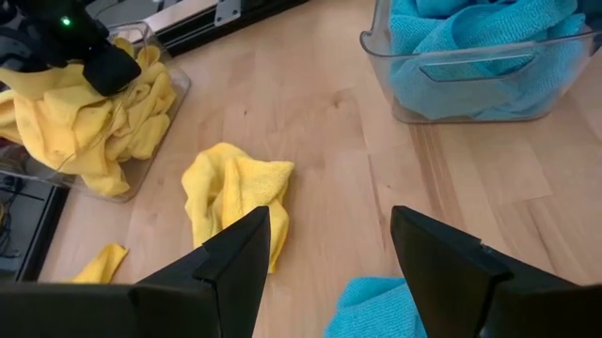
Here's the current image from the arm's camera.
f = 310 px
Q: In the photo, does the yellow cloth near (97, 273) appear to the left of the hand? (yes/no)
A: yes
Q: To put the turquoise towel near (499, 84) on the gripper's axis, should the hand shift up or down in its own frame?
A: up
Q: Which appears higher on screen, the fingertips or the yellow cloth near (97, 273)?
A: the fingertips
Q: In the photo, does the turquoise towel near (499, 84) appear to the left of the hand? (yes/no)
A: no
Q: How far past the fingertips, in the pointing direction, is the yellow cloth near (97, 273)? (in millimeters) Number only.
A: 205
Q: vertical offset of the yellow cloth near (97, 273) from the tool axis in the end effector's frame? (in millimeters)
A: down: 186
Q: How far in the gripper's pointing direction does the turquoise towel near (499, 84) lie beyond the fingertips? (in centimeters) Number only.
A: 14.5
